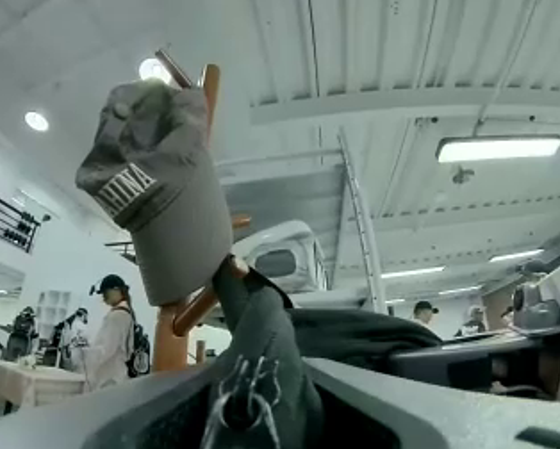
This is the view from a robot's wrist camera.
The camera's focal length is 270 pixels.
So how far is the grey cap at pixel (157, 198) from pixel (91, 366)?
The distance is about 6.4 feet.
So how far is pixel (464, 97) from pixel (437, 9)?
The distance is about 2.2 feet.
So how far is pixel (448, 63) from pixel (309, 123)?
The distance is about 3.5 feet.
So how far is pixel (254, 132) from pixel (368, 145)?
The distance is about 3.4 feet.
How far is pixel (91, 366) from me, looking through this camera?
I'd estimate 4.7 feet.
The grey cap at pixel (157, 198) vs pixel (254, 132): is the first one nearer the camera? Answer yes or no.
Yes
